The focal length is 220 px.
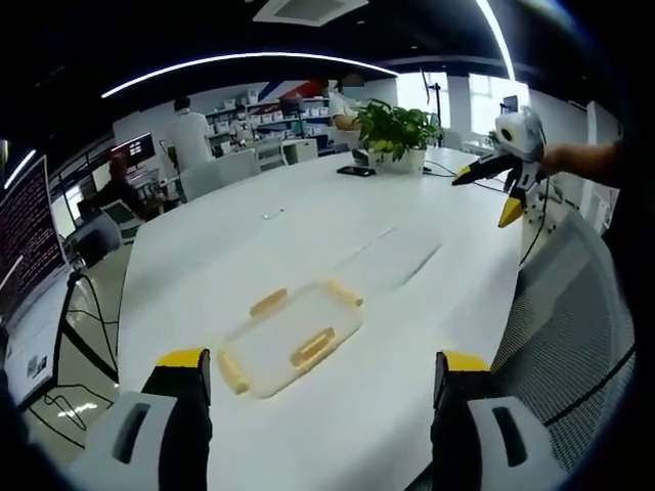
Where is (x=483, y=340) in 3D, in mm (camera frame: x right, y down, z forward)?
(206, 112, 206)

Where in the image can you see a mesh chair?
[573, 308]

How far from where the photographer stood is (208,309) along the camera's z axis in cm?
30.6

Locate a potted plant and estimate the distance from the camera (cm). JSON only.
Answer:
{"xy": [395, 128], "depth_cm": 72.3}

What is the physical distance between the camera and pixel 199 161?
1.97 m

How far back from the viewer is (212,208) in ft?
2.40

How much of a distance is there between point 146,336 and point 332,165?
1.06 meters

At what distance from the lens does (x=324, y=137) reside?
4923mm

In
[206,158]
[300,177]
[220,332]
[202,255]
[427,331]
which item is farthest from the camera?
[206,158]

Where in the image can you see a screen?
(25, 246)

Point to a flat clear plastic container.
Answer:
(290, 340)

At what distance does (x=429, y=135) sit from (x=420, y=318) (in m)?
0.78

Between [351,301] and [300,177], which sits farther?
[300,177]

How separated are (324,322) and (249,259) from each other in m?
0.22

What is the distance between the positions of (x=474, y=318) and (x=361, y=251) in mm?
231

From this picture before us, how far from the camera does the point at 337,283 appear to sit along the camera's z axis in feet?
1.09

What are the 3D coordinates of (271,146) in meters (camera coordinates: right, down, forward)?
(-0.795, -1.618, 2.956)

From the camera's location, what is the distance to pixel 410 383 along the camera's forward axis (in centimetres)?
18.7

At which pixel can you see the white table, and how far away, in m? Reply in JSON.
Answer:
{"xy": [306, 220], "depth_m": 0.529}

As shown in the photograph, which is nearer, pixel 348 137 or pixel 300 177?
pixel 300 177

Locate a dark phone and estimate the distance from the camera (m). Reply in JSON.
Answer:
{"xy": [355, 171], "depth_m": 0.857}

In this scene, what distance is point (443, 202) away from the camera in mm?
561

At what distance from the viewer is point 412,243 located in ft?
1.31
